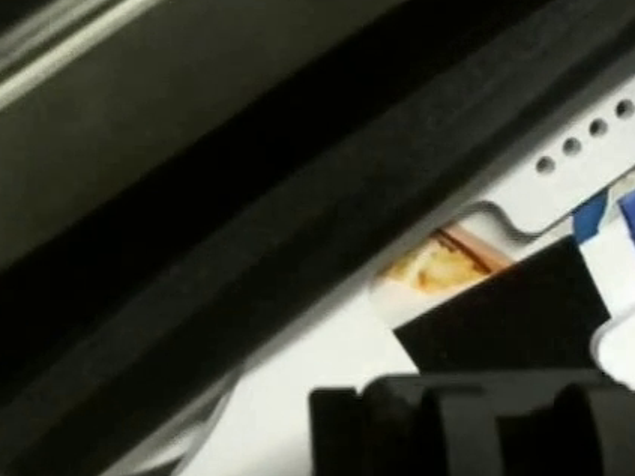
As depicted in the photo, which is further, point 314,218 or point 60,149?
point 314,218

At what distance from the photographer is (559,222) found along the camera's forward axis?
209mm

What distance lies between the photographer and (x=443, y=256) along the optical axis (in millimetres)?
205

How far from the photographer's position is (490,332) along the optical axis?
209mm

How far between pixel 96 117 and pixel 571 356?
0.121m

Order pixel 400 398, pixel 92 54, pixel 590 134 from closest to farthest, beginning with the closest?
pixel 92 54 < pixel 400 398 < pixel 590 134

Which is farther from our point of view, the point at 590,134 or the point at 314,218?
the point at 590,134

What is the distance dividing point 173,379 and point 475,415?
1.98 inches

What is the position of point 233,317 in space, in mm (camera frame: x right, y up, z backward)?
(-13, -12, -170)

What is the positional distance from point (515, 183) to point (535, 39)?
41mm

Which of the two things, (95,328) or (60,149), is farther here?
(95,328)

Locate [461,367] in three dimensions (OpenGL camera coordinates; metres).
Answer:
(0.027, -0.025, -0.207)

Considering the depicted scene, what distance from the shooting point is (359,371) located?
0.664 feet

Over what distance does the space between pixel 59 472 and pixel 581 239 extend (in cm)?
10.5

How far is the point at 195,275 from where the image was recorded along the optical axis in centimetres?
16.4

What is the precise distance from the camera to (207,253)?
16.3 centimetres

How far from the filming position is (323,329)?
7.85 inches

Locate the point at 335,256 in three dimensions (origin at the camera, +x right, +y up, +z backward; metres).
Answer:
(0.003, -0.003, -0.172)

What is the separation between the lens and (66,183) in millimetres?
126

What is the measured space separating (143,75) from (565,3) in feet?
0.236

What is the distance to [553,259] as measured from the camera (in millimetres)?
210

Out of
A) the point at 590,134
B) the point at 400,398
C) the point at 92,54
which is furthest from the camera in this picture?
the point at 590,134
